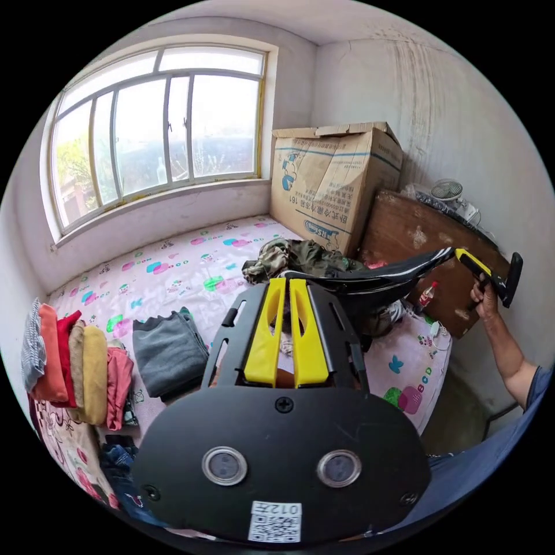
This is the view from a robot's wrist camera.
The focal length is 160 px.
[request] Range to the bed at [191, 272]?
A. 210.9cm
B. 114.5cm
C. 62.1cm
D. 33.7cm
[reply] B
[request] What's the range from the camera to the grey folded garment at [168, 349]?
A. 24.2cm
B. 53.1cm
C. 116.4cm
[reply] B
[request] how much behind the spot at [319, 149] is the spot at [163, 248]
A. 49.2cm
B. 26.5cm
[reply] B
